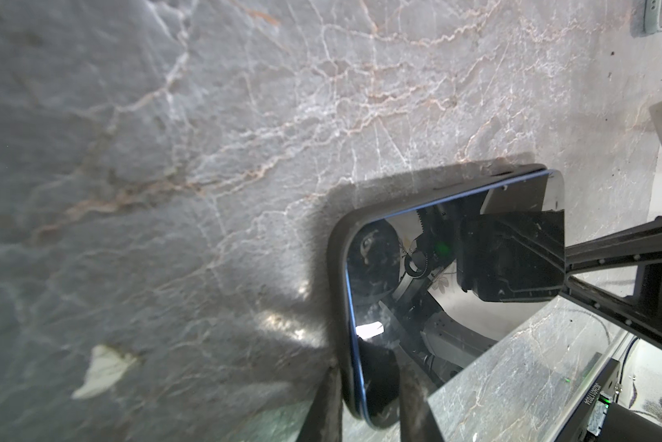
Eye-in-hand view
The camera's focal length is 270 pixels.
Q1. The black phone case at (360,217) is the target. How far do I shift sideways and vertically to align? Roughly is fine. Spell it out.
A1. Left zero centimetres, then up five centimetres.

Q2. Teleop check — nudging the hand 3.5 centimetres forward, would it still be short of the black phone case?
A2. No.

